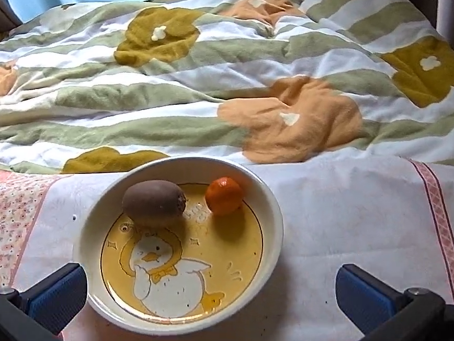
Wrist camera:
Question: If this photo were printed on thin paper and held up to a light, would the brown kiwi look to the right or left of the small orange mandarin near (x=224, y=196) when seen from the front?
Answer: left

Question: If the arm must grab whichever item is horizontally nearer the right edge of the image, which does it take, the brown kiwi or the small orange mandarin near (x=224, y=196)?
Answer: the small orange mandarin

